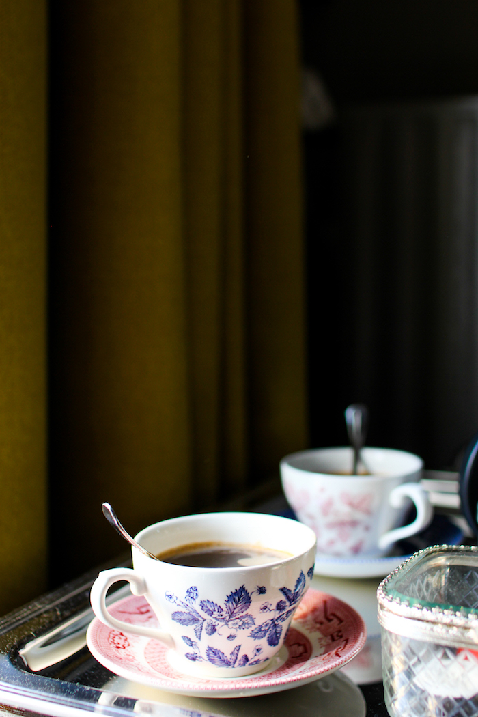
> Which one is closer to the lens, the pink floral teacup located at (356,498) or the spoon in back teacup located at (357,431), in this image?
The pink floral teacup.
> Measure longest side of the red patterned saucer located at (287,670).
6 in.
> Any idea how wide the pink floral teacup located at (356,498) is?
4 in.
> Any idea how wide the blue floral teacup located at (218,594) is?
3 in.
